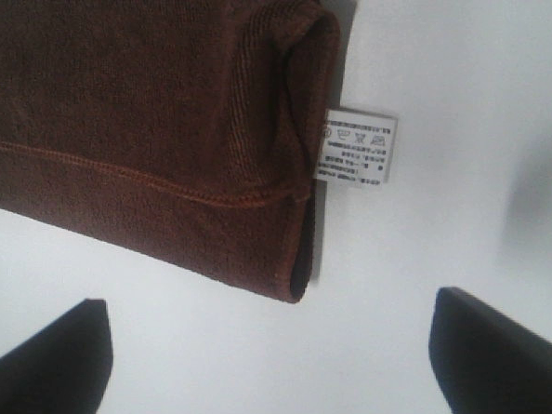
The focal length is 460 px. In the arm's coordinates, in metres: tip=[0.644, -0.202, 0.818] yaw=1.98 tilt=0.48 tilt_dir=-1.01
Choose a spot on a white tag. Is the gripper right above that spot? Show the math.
White tag: at (356, 151)
Where the gripper would land: (346, 220)
Gap right in the picture ≈ 0.001 m
Gap up in the picture ≈ 0.028 m
Picture right, in the arm's axes = (cos(yaw), sin(yaw)) = (cos(1.98), sin(1.98)) = (-0.398, 0.917)
Picture up, in the arm's axes = (-sin(yaw), cos(yaw)) = (-0.917, -0.398)
Move = gap right * picture right + gap up * picture up = 0.001 * (-0.398, 0.917) + 0.028 * (-0.917, -0.398) = (-0.026, -0.010) m
New position = tip + move = (0.644, -0.202) + (-0.026, -0.010) = (0.618, -0.212) m
Distance to move = sqrt((-0.026)^2 + (-0.010)^2) = 0.028 m
Lined up (within 0.02 m)? 0.028 >= 0.02, so no
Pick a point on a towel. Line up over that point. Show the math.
Towel: at (150, 127)
Where the gripper would land: (346, 220)
Gap right in the picture ≈ -0.080 m
Gap up in the picture ≈ 0.028 m
Picture right, in the arm's axes = (cos(yaw), sin(yaw)) = (cos(1.98), sin(1.98)) = (-0.398, 0.917)
Picture up, in the arm's axes = (-sin(yaw), cos(yaw)) = (-0.917, -0.398)
Move = gap right * picture right + gap up * picture up = -0.080 * (-0.398, 0.917) + 0.028 * (-0.917, -0.398) = (0.006, -0.085) m
New position = tip + move = (0.644, -0.202) + (0.006, -0.085) = (0.650, -0.287) m
Distance to move = sqrt(0.006^2 + (-0.085)^2) = 0.085 m
Lined up already (within 0.02 m)? 0.085 >= 0.02, so no
